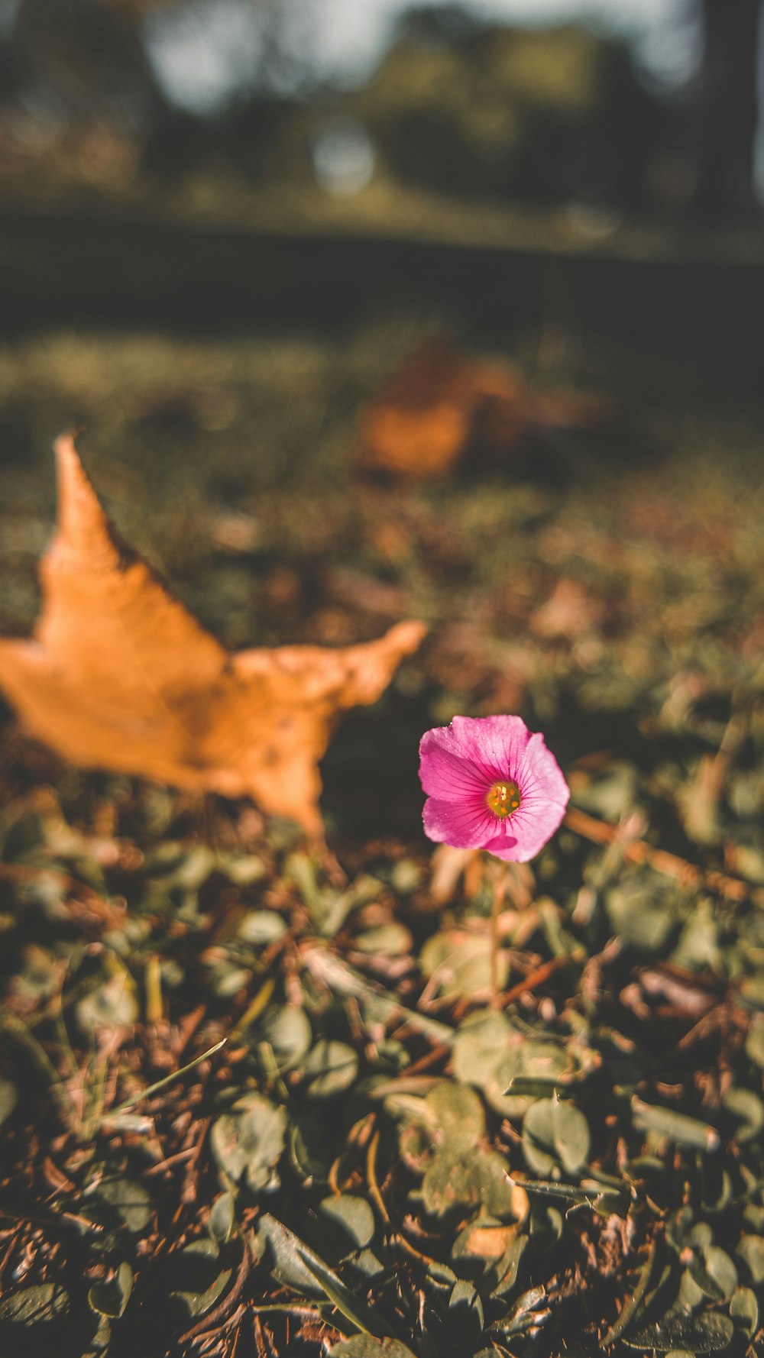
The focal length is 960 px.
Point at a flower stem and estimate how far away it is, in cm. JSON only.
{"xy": [495, 932], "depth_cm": 12.7}
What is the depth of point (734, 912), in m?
0.155
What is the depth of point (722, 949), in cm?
14.8
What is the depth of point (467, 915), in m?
0.152
